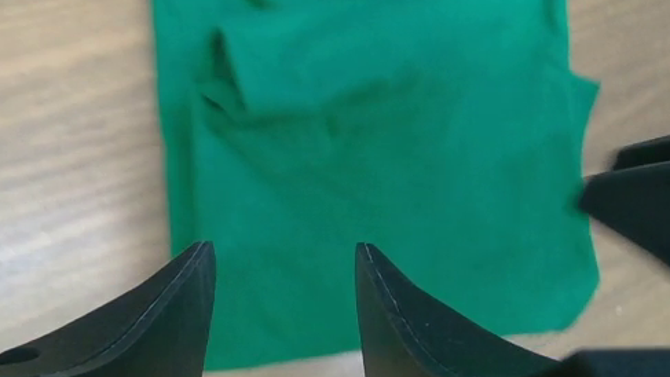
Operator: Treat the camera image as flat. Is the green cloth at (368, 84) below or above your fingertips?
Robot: The green cloth at (368, 84) appears above the fingertips in the camera image.
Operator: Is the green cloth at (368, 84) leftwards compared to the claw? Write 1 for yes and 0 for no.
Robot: 0
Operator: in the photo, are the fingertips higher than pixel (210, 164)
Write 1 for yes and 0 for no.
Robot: 0.
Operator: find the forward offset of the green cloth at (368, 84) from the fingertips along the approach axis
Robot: About 4.7 in along the axis.
